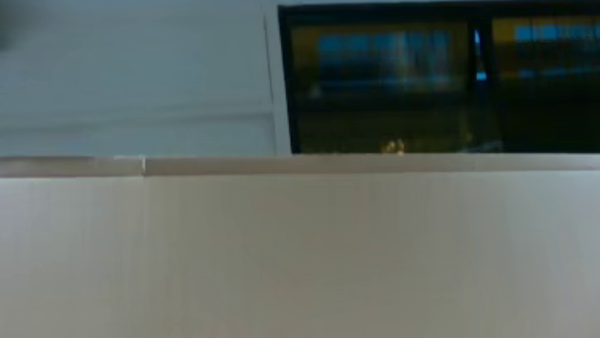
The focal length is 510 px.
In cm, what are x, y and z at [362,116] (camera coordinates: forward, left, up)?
(274.6, -33.0, 27.5)

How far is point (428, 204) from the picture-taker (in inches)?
35.07

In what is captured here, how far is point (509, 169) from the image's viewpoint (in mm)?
941

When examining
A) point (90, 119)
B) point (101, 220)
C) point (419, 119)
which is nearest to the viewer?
point (101, 220)

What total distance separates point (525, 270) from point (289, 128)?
1.883 meters

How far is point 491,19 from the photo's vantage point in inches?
117.32

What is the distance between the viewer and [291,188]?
858 mm

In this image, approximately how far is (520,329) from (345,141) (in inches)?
74.64

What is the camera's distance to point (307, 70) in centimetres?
277.7

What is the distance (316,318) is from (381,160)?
29.6 centimetres

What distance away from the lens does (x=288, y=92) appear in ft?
8.955

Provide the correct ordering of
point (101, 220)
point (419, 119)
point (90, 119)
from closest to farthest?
point (101, 220) → point (90, 119) → point (419, 119)

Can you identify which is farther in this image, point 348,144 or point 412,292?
point 348,144

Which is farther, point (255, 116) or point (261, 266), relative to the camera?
point (255, 116)

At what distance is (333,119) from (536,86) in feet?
3.852

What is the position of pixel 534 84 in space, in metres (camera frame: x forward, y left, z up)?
(2.897, -1.313, 0.470)

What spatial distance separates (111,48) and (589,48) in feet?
8.708

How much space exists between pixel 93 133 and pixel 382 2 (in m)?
1.699

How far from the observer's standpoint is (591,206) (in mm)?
948

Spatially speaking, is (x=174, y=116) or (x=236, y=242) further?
(x=174, y=116)

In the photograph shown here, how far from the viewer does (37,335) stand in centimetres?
72.9

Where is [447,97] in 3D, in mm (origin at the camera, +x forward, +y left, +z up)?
(2831, -805, 388)

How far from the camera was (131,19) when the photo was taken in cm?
272.2
